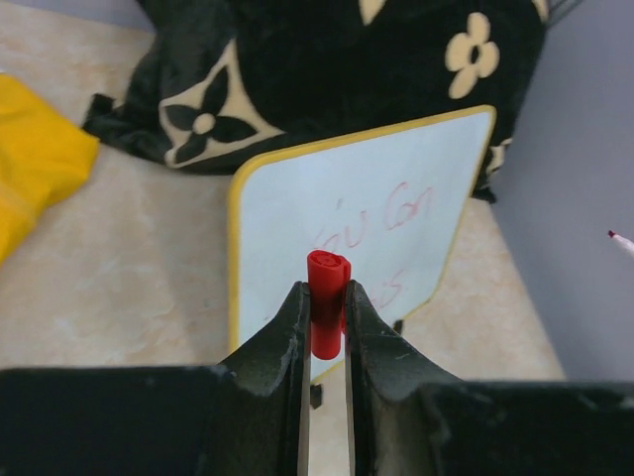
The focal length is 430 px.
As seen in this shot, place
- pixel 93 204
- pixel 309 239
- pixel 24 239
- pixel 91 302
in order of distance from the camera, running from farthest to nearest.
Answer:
pixel 93 204, pixel 91 302, pixel 24 239, pixel 309 239

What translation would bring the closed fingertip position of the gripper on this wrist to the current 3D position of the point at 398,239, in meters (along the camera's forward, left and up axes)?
(0.302, -0.082, 0.018)

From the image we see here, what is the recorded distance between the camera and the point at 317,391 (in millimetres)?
474

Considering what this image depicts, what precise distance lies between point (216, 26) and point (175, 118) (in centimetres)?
10.4

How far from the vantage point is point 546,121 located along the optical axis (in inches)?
31.84

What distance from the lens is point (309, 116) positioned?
478 millimetres

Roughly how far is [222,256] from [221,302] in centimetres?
5.7

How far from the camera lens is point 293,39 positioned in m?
0.43

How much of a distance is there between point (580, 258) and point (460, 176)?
0.45 meters

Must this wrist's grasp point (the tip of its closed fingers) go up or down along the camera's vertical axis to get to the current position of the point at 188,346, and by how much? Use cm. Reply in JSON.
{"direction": "down", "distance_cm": 9.2}

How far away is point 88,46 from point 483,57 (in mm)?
511

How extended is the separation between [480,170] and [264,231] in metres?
0.55

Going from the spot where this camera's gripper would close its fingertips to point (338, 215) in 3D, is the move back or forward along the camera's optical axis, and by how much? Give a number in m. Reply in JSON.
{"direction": "forward", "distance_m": 0.203}

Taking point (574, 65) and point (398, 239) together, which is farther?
point (574, 65)

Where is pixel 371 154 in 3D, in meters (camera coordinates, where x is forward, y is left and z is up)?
(0.345, -0.045, 0.068)

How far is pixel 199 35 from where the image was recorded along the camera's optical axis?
440mm

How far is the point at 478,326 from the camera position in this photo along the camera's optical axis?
0.68 m

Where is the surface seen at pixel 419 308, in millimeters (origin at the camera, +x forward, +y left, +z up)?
(596, -144, -99)

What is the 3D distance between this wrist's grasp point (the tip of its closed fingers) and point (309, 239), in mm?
192

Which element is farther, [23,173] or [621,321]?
[621,321]

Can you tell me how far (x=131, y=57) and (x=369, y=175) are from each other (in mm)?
395

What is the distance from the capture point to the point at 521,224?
866mm

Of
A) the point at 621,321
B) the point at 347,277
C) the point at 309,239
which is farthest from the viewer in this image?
the point at 621,321

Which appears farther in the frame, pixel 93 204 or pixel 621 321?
pixel 621 321

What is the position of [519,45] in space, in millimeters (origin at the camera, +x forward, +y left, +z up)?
(618, -299, 284)

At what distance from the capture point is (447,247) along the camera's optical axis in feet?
1.84

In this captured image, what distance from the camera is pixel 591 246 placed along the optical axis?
2.477 ft
